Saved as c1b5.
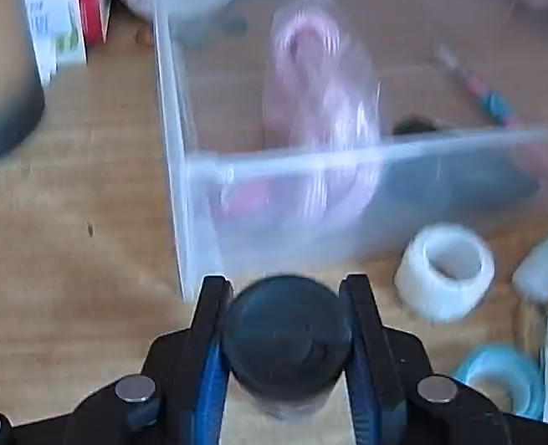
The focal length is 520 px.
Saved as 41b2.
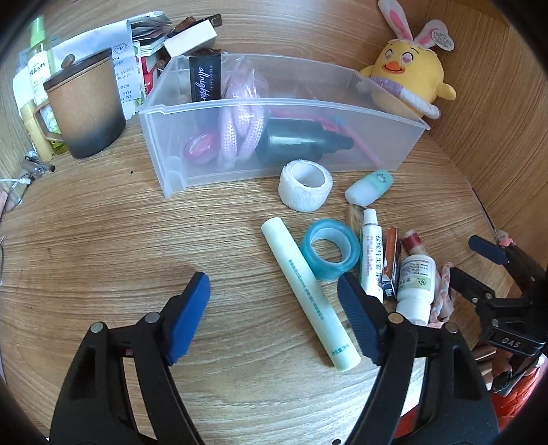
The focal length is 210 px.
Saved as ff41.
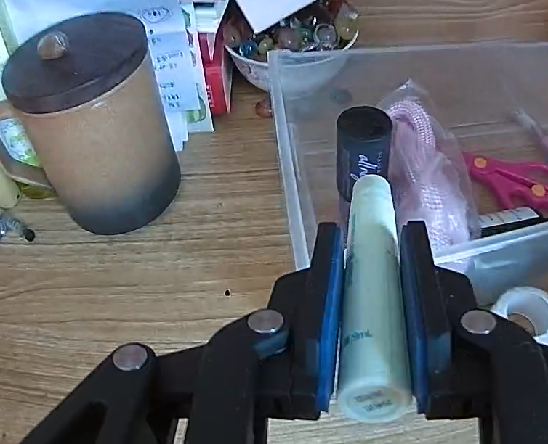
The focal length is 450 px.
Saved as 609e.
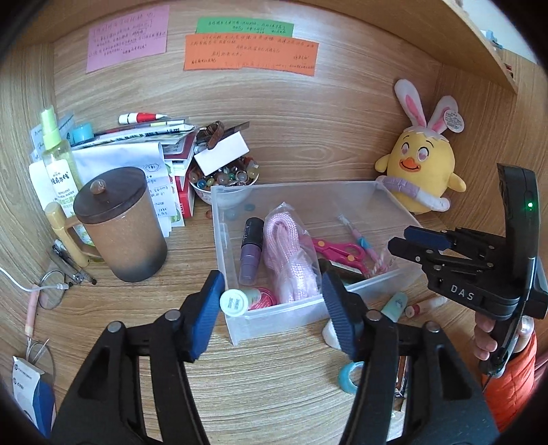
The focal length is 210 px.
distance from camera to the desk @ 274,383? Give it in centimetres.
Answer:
15.4 cm.
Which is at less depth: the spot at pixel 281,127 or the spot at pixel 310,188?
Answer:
The spot at pixel 310,188.
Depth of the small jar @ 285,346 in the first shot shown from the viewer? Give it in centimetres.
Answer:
9.8 cm.
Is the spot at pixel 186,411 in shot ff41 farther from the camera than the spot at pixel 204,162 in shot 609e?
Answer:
No.
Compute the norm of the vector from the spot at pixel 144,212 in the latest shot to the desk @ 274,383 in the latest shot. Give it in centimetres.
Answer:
21.0 cm.
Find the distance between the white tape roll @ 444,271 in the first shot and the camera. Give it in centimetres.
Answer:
22.0 cm.
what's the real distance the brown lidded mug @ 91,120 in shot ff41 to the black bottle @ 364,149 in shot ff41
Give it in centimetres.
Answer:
13.7 cm.
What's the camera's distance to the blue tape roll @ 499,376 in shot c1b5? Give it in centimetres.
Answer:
19.3 cm.
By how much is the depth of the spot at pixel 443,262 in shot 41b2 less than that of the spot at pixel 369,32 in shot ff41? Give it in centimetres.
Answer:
23.1 cm.
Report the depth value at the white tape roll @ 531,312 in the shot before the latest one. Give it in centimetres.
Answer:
20.6 cm.
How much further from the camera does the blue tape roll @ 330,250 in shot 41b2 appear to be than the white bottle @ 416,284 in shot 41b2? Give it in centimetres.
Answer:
3.8 cm.
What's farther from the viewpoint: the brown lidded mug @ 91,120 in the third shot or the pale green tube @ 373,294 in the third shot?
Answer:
The brown lidded mug.
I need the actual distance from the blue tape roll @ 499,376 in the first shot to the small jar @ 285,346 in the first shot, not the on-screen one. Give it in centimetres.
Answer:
13.7 cm.
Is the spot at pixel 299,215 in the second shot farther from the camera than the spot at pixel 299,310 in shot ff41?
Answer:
Yes.
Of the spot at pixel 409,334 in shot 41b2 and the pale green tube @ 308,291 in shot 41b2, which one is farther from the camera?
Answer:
The pale green tube @ 308,291 in shot 41b2.
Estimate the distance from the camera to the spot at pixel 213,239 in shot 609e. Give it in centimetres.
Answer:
28.6 cm.
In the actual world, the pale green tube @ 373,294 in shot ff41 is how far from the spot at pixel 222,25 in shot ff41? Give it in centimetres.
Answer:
27.6 cm.
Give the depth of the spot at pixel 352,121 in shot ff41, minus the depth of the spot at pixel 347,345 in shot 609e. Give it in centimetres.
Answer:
12.9 cm.
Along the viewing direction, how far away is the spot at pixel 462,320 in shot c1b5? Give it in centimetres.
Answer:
21.8 cm.
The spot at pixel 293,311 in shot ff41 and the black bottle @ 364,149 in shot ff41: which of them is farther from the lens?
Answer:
The black bottle @ 364,149 in shot ff41.
